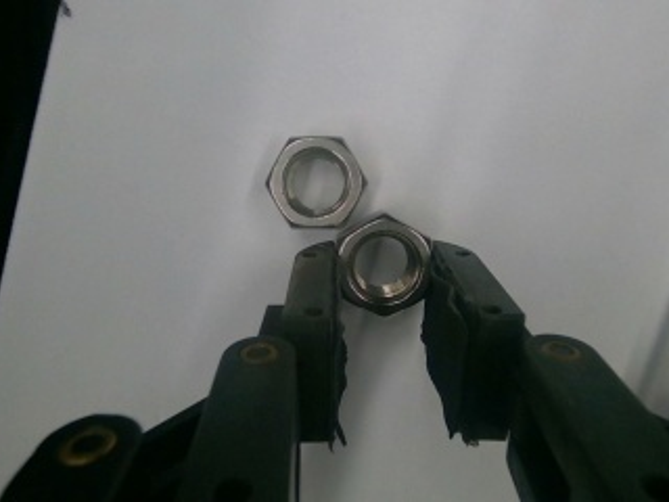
Q1. How far are the steel hex nut seen at x=381, y=264 and the spot at x=632, y=341 from each other? I need it in cm. No need to be exact.
A1. approx 7 centimetres

Q2. Answer this for the image: the steel hex nut seen at x=381, y=264 closer to the camera than the spot at x=377, y=429?
A2. Yep.

Q3. the camera and the white table seen at x=548, y=126 less than 5 centimetres apart?
A3. Nope.

Q4. What distance separates the spot at x=241, y=36 from the camera? I need it in cm. No need to be exact.
A4. It's 11 centimetres away.

Q5. Find the distance between the spot at x=51, y=24 and the camera. I need it in cm. No need to be exact.
A5. It's about 11 centimetres away.

Q6. Let me know the depth of the spot at x=59, y=30. I need it in cm. No need to be exact.
A6. It's roughly 11 centimetres from the lens.

Q7. how far apart the spot at x=377, y=429 and the white table seen at x=548, y=126
I need it in cm. No need to be exact.
A7. roughly 9 centimetres

Q8. Let me know the depth of the spot at x=396, y=199. I need it in cm. No need to be exact.
A8. 11 centimetres or so.

